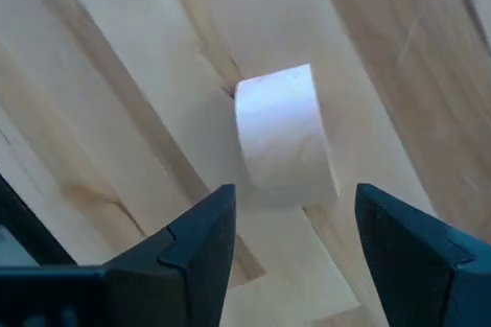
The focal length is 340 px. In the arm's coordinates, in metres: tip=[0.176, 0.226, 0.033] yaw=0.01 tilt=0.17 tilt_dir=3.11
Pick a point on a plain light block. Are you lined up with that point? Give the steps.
Plain light block: pixel (282, 133)
Where the gripper would land: (309, 146)
Gap right in the picture: about -0.009 m
Gap up in the picture: about 0.015 m
Picture right, in the arm's axes = (cos(yaw), sin(yaw)) = (cos(0.01), sin(0.01)) = (1.000, 0.010)
Picture up, in the arm's axes = (-sin(yaw), cos(yaw)) = (-0.010, 1.000)
Move = gap right * picture right + gap up * picture up = -0.009 * (1.000, 0.010) + 0.015 * (-0.010, 1.000) = (-0.009, 0.015) m
New position = tip + move = (0.176, 0.226) + (-0.009, 0.015) = (0.167, 0.241) m
Distance to move = sqrt((-0.009)^2 + 0.015^2) = 0.017 m
Lined up (within 0.02 m)? 0.017 < 0.02, so yes
